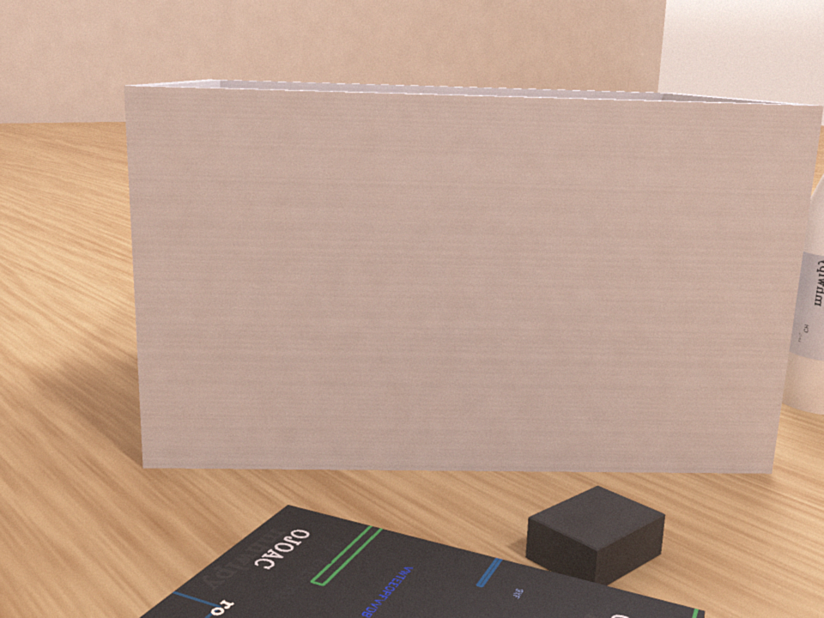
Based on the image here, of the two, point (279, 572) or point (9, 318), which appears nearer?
point (279, 572)

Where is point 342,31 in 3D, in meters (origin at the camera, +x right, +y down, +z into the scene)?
(-0.317, -1.257, 4.117)

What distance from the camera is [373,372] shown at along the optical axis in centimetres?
52.9

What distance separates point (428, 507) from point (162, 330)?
18.1 centimetres

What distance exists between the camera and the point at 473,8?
4586 millimetres

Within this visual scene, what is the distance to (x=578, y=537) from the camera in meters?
0.425

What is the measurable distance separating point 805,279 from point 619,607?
0.372 metres

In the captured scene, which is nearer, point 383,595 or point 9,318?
point 383,595

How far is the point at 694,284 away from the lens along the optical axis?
0.524 metres

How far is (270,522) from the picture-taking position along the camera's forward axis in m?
0.428

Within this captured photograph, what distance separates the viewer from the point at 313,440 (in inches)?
21.21

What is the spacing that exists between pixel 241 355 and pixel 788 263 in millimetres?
319

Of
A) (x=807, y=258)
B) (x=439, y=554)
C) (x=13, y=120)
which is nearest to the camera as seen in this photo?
(x=439, y=554)

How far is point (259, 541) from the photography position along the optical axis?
1.347ft

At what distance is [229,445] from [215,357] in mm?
55

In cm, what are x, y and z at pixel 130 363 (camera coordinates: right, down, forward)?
(-22.4, 4.3, 72.4)

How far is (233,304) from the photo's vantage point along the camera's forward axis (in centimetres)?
51.5

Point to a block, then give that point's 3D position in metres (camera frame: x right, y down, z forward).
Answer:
(595, 536), at (0.086, 0.107, 0.427)
